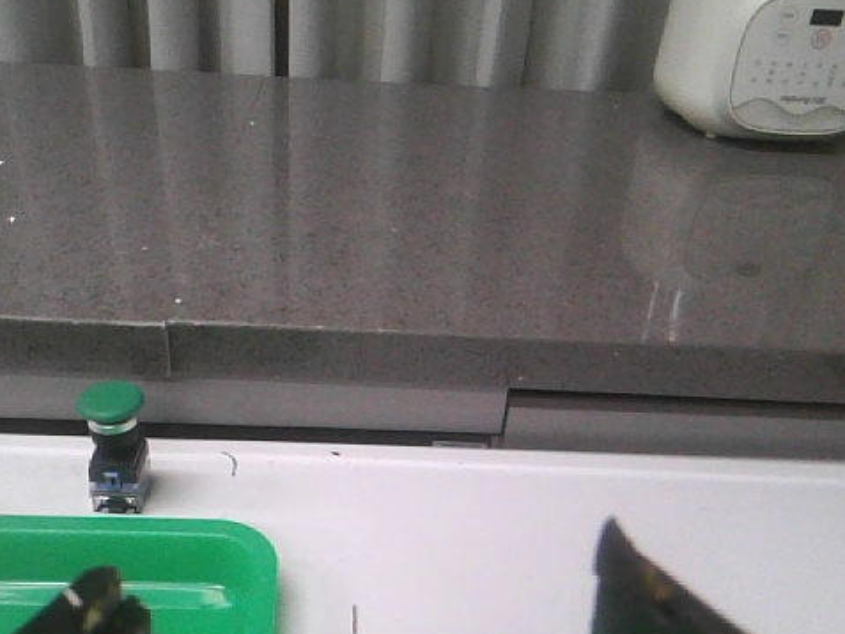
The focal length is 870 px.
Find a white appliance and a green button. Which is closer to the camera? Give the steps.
White appliance: pixel (767, 61), depth ~ 85.0 cm
Green button: pixel (107, 401), depth ~ 51.1 cm
Compare the depths: 51.1 < 85.0
Answer: green button
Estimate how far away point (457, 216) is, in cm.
72.0
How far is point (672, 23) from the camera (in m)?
0.939
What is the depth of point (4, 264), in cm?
60.3
